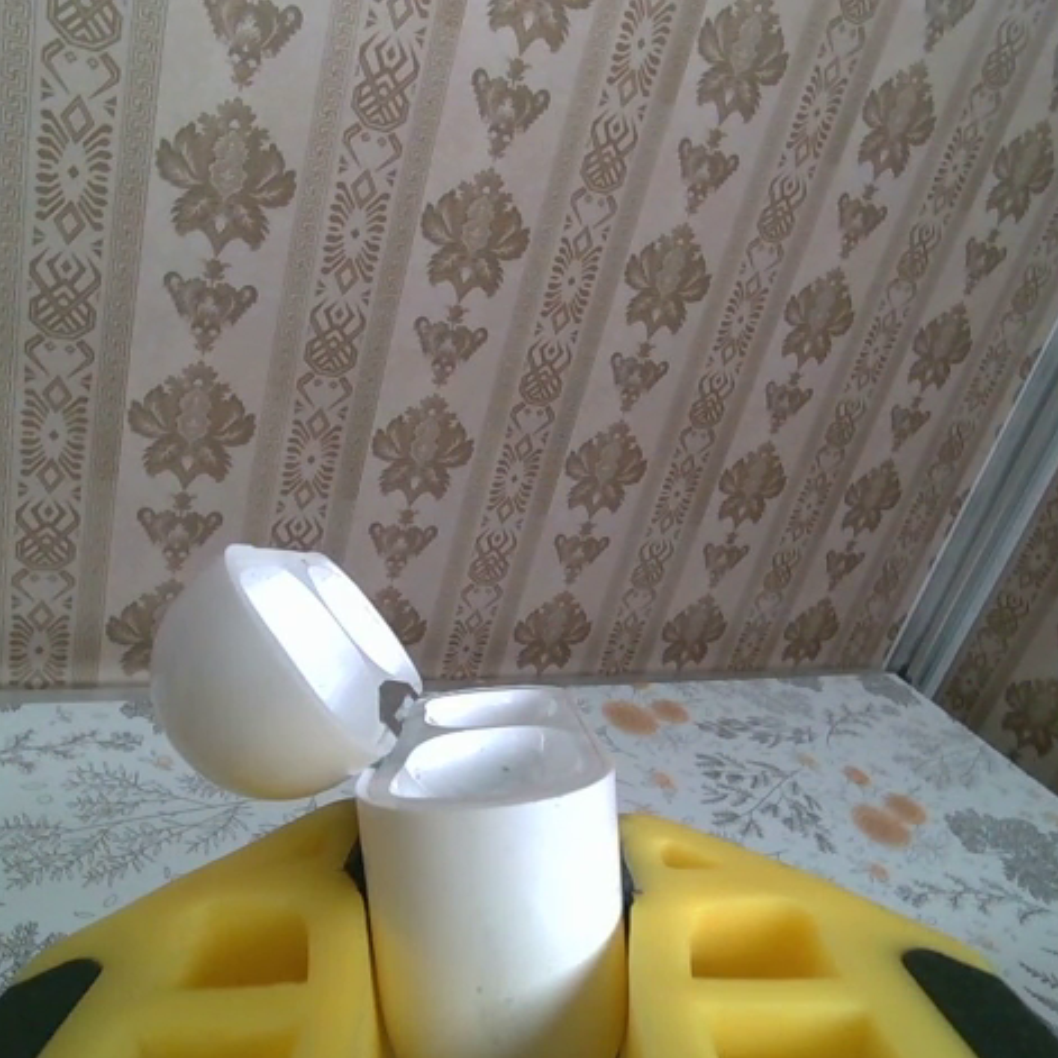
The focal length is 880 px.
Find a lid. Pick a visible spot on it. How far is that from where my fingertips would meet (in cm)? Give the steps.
Where the fingertips would meet: pixel (500, 858), depth ≈ 9.4 cm
Lid: pixel (284, 677), depth ≈ 6.8 cm
Forward = object depth - fingertip depth = 6.8 - 9.4 = -2.6 cm
Right of the fingertips ≈ -1.7 cm
Down from the fingertips ≈ -2.4 cm
Total distance = sqrt(forward^2 + right^2 + down^2) = sqrt((-2.6)^2 + (-1.7)^2 + (-2.4)^2) = 3.9 cm
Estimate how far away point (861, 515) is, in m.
0.761
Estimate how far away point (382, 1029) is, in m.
0.072
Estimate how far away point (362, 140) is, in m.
0.460
